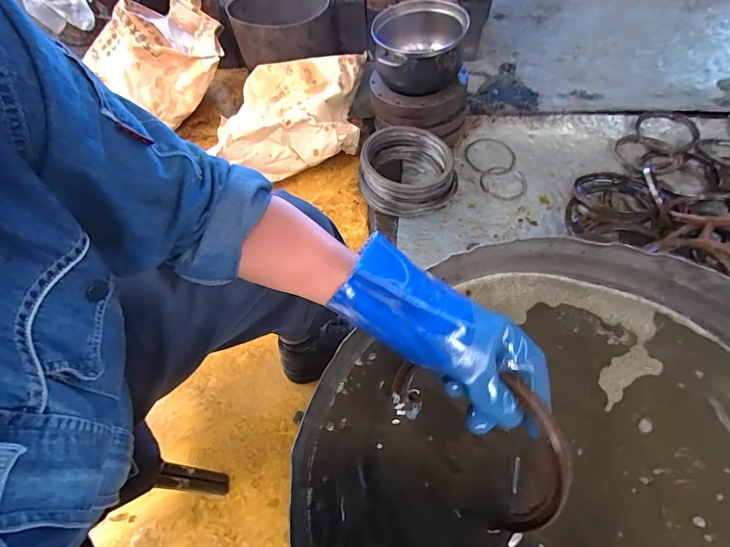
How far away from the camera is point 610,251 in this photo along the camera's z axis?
0.48 meters

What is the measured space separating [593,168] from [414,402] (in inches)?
35.22

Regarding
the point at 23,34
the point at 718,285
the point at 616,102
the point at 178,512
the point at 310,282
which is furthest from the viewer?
the point at 616,102

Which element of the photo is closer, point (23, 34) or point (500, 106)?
point (23, 34)

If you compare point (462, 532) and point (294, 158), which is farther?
point (294, 158)

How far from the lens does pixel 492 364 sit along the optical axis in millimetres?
340

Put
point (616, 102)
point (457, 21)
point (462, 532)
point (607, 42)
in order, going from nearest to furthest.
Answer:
point (462, 532)
point (457, 21)
point (616, 102)
point (607, 42)

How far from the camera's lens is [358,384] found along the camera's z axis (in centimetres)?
48.5

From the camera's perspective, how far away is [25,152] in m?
0.21

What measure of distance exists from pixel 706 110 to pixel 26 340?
63.11 inches

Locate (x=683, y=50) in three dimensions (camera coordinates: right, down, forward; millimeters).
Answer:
(1057, -740, 1362)

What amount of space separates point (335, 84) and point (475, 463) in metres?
0.93

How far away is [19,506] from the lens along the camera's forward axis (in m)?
0.20

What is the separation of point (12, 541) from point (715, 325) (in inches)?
26.58

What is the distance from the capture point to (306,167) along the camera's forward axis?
3.479ft

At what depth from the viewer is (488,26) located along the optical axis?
1440 millimetres

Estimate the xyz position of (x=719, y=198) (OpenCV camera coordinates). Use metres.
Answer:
(0.818, -0.171, 0.945)

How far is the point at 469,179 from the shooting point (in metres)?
1.01

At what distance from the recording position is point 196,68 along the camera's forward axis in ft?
3.60

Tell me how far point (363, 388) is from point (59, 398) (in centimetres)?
31.5

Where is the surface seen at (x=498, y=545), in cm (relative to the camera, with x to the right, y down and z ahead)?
(13.0, 26.8, 39.1)

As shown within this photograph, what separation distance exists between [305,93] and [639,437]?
3.130 feet
